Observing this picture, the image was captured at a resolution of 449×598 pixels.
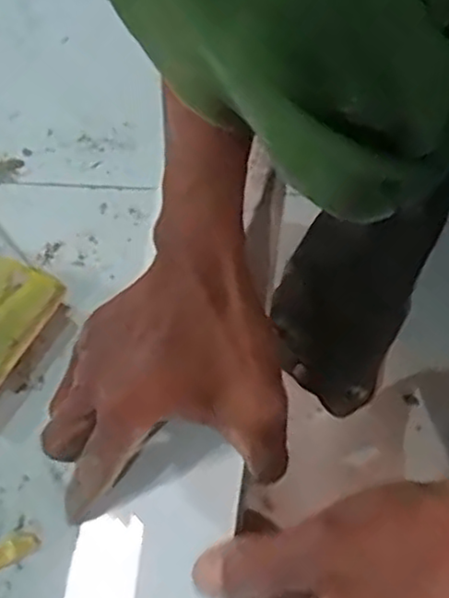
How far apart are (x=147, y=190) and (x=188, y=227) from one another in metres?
0.247

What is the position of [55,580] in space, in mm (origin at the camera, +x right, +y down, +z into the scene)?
(-109, 179, 483)

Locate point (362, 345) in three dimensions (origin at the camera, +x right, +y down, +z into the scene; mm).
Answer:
(99, 30, 497)

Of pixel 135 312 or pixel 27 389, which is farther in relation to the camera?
pixel 27 389

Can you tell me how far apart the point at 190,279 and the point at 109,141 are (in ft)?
1.013

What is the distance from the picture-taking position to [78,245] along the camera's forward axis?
0.582m

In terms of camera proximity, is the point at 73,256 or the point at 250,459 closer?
the point at 250,459

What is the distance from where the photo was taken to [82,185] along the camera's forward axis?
1.994 ft

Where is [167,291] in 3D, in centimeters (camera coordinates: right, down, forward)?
(-3.0, -0.6, 37.3)

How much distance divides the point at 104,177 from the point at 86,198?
1.10 inches

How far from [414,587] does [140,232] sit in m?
0.359

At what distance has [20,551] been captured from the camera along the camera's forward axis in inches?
19.25

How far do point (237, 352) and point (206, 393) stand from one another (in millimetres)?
26

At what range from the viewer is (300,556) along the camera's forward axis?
33.0 centimetres

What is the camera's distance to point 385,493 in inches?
13.20

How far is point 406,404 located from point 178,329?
228 mm

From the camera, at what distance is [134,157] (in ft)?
2.021

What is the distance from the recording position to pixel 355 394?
48.7 cm

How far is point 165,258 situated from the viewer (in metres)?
0.384

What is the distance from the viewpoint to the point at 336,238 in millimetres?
516
